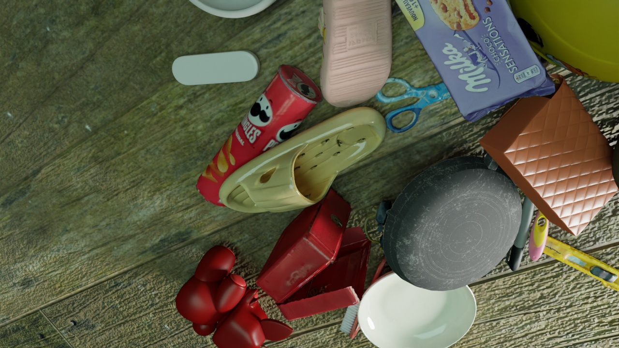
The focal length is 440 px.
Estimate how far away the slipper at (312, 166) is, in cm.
61.7
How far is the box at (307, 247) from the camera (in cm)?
64.8
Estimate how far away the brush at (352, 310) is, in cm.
73.4
